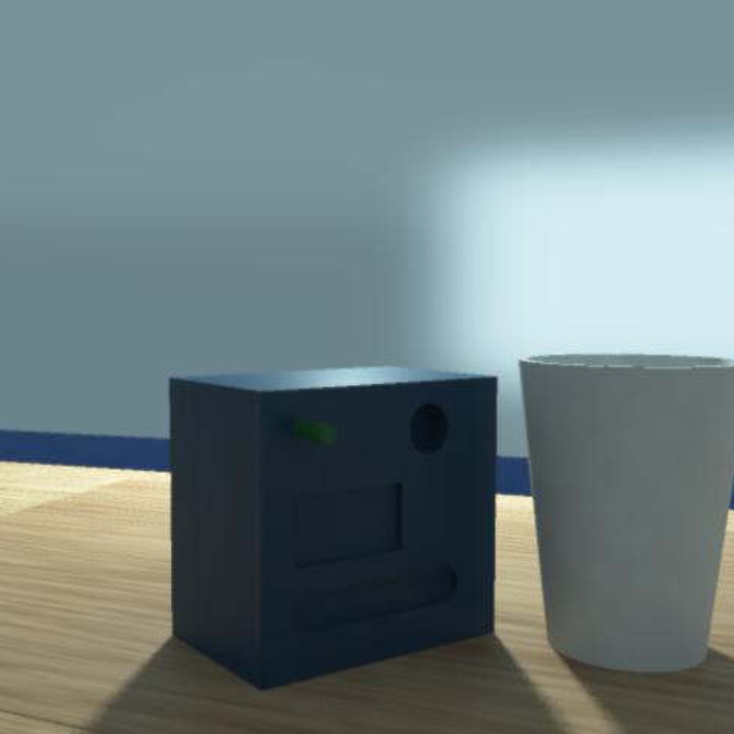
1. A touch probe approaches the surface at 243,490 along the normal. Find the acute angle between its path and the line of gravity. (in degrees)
~90 degrees
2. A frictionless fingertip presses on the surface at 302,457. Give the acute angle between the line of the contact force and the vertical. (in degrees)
~90 degrees
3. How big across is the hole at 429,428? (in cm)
~1.9 cm
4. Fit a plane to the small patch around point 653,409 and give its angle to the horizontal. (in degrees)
~84 degrees
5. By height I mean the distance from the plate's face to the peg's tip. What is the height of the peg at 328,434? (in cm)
~1.5 cm
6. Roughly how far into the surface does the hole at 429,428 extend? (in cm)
~1.1 cm
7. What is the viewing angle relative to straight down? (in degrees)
~86 degrees
